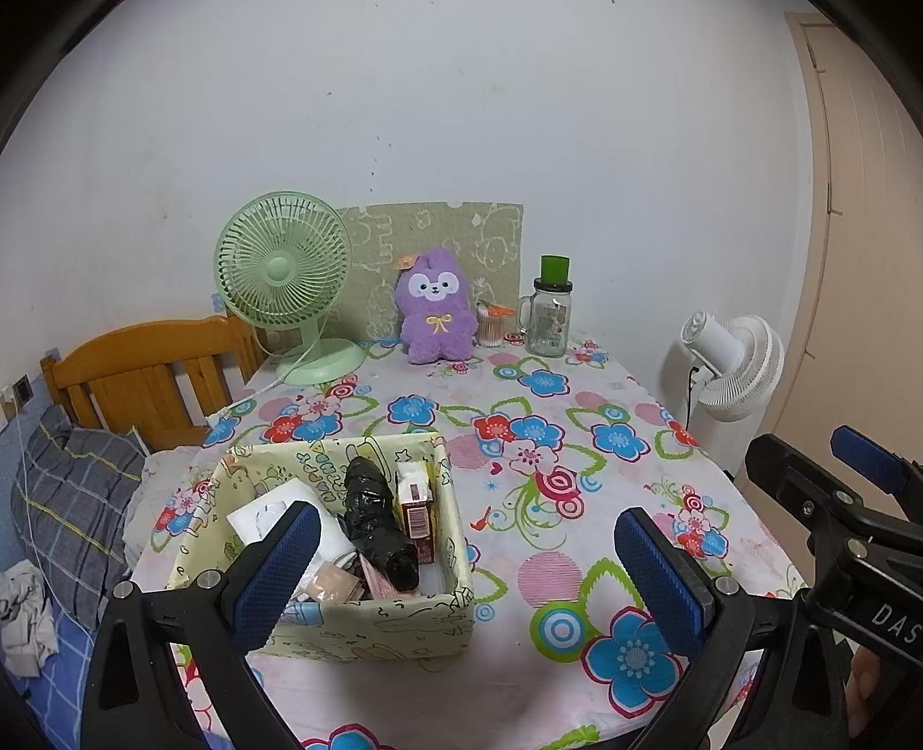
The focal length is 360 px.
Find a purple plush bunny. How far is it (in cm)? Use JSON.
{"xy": [431, 295], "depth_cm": 60.9}
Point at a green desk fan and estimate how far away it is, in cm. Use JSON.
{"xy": [283, 254], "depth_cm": 41.8}
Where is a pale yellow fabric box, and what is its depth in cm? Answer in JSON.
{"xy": [421, 626], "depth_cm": 17.3}
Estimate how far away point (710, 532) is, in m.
0.29
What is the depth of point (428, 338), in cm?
61.1
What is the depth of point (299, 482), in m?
0.26
